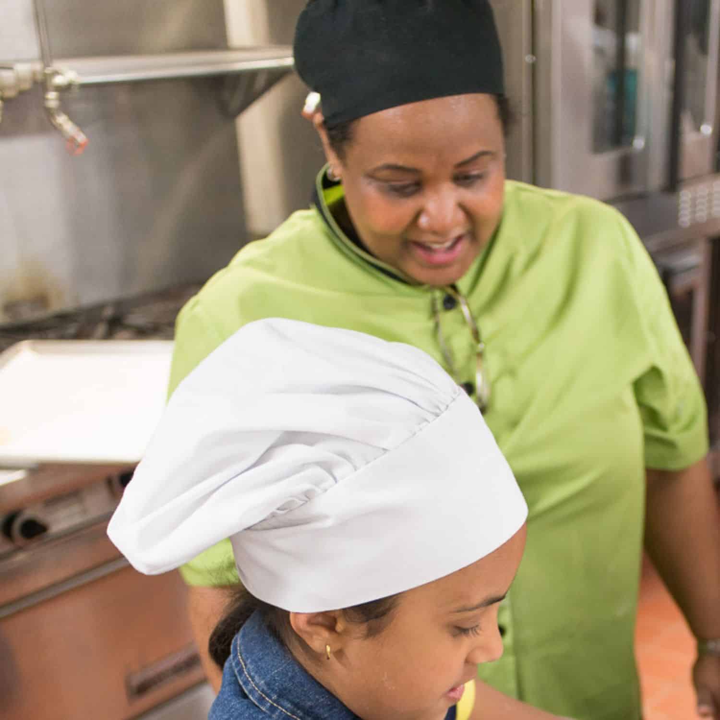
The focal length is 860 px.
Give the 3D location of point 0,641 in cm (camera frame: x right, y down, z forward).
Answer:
(-59, 46, 141)

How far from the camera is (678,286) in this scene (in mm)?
2279

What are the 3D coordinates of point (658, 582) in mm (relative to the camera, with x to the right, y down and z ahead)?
(894, 665, 2566)

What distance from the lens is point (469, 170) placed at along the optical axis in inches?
36.5

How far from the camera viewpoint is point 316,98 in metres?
0.98

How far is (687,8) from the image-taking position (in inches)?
77.4

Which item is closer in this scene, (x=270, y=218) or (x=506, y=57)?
(x=506, y=57)

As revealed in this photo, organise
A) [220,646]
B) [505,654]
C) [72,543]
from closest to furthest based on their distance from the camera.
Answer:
1. [220,646]
2. [505,654]
3. [72,543]

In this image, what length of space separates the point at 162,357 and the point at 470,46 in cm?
102

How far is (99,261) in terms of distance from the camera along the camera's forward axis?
204cm

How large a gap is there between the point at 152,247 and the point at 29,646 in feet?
3.33

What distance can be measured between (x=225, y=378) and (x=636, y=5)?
5.48 feet

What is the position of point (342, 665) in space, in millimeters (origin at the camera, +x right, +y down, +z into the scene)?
(-15, 267, 749)

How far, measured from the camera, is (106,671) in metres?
1.54

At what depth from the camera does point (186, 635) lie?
1.62 m

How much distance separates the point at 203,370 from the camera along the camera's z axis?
68 cm

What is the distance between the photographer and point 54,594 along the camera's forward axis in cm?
145

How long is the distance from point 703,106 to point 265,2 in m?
1.24

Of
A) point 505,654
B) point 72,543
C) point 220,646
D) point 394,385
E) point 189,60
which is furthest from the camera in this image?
point 189,60

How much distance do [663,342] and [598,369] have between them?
10cm

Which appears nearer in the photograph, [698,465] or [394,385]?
[394,385]

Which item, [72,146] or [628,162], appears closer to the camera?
[72,146]

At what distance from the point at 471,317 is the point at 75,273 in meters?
1.28
